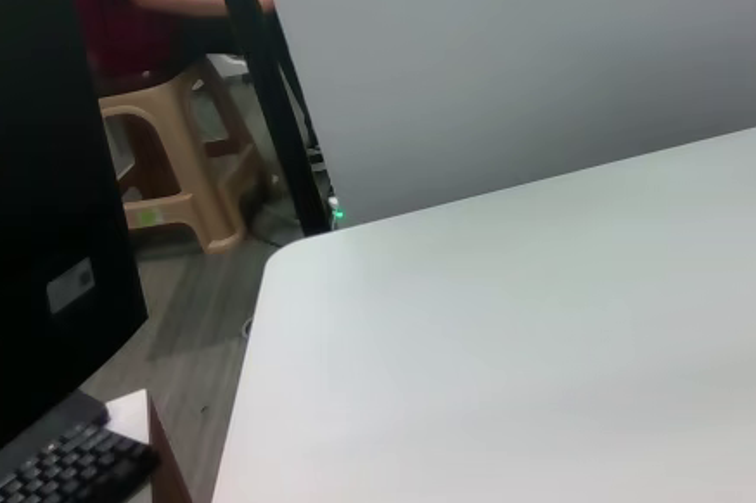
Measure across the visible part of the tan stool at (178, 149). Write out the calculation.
Real size ≈ 41.5 cm
Endpoints: (154, 85), (217, 252)
Size in pixels = √((217 - 154)² + (252 - 85)²) = 178 px
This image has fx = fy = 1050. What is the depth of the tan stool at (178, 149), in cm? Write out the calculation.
Depth = focal length × real size / size in pixels = 1050 × 41.5 / 178 = 244.8 cm
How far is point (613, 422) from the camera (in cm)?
52.1
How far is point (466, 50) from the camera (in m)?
0.846
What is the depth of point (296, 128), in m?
1.248
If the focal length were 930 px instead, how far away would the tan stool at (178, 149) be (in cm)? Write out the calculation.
Depth = focal length × real size / size in pixels = 930 × 41.5 / 178 = 216.8 cm
